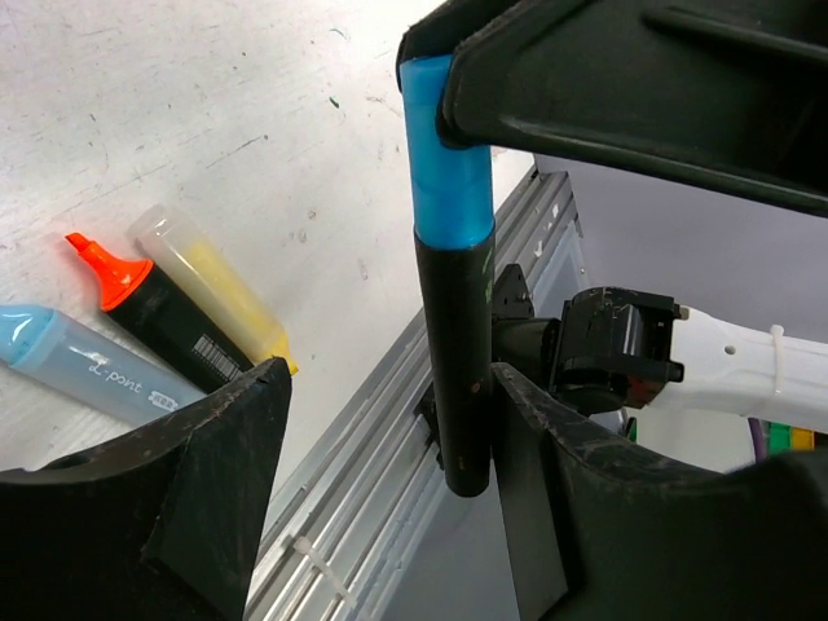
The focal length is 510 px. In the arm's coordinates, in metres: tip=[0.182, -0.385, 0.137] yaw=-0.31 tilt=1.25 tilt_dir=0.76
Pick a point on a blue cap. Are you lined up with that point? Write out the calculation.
Blue cap: at (23, 322)
Going straight down, the gripper lands at: (175, 369)
Error right in the picture ≈ -0.056 m
Error up in the picture ≈ 0.016 m
Picture right, in the arm's axes = (cos(yaw), sin(yaw)) = (cos(-0.31), sin(-0.31)) = (0.952, -0.305)
Picture up, in the arm's axes = (-sin(yaw), cos(yaw)) = (0.305, 0.952)
Move = error right × picture right + error up × picture up = -0.056 × (0.952, -0.305) + 0.016 × (0.305, 0.952) = (-0.048, 0.032) m
Target = tip + move = (0.182, -0.385) + (-0.048, 0.032) = (0.134, -0.353) m
Distance to move = √((-0.048)² + 0.032²) = 0.058 m
Lined up (within 0.02 m)? 0.058 ≥ 0.02, so no
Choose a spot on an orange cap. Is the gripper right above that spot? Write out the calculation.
Orange cap: at (119, 277)
Going straight down, the gripper lands at: (175, 369)
Error right in the picture ≈ -0.027 m
Error up in the picture ≈ 0.034 m
Picture right, in the arm's axes = (cos(yaw), sin(yaw)) = (cos(-0.31), sin(-0.31)) = (0.952, -0.305)
Picture up, in the arm's axes = (-sin(yaw), cos(yaw)) = (0.305, 0.952)
Move = error right × picture right + error up × picture up = -0.027 × (0.952, -0.305) + 0.034 × (0.305, 0.952) = (-0.015, 0.041) m
Target = tip + move = (0.182, -0.385) + (-0.015, 0.041) = (0.167, -0.344) m
Distance to move = √((-0.015)² + 0.041²) = 0.044 m
Lined up (within 0.02 m)? 0.044 ≥ 0.02, so no
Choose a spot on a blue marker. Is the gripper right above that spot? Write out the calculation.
Blue marker: at (44, 343)
Going straight down, the gripper lands at: (175, 369)
Error right in the picture ≈ -0.050 m
Error up in the picture ≈ 0.009 m
Picture right, in the arm's axes = (cos(yaw), sin(yaw)) = (cos(-0.31), sin(-0.31)) = (0.952, -0.305)
Picture up, in the arm's axes = (-sin(yaw), cos(yaw)) = (0.305, 0.952)
Move = error right × picture right + error up × picture up = -0.050 × (0.952, -0.305) + 0.009 × (0.305, 0.952) = (-0.045, 0.024) m
Target = tip + move = (0.182, -0.385) + (-0.045, 0.024) = (0.137, -0.361) m
Distance to move = √((-0.045)² + 0.024²) = 0.051 m
Lined up (within 0.02 m)? 0.051 ≥ 0.02, so no
